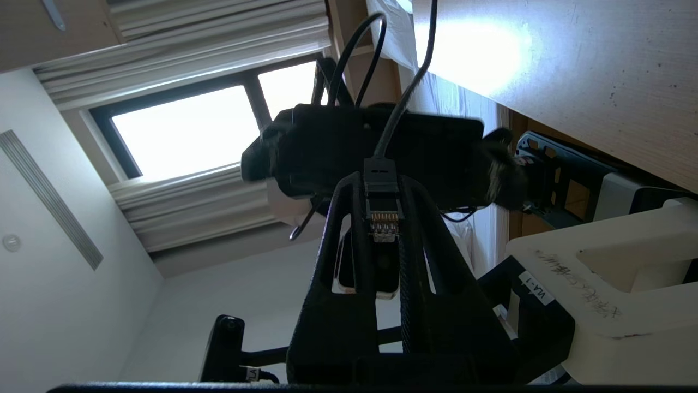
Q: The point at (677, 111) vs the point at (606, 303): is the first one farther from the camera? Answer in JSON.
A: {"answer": true}
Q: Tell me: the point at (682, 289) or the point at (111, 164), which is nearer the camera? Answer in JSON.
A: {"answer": "point at (682, 289)"}
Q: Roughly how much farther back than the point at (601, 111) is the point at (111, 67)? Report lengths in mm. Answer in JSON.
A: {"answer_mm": 1767}
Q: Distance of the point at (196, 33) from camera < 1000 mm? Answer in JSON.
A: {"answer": false}
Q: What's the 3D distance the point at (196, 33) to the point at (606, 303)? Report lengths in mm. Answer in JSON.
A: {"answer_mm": 2543}
